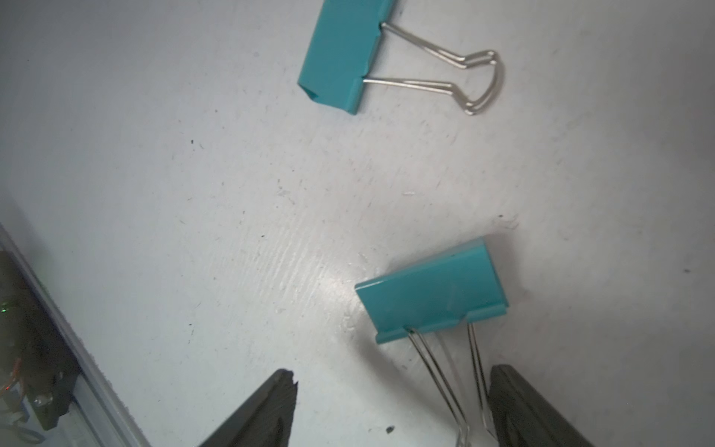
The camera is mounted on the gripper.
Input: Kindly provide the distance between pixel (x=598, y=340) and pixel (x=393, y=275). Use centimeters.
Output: 6.7
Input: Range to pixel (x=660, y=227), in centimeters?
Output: 7.2
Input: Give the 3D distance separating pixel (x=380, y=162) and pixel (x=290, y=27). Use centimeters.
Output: 8.1
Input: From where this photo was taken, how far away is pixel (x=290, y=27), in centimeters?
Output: 12.3
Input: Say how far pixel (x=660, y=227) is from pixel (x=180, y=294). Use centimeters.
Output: 23.0
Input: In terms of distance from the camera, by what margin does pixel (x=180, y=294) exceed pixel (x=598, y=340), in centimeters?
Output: 8.3
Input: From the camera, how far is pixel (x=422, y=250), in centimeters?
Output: 9.9
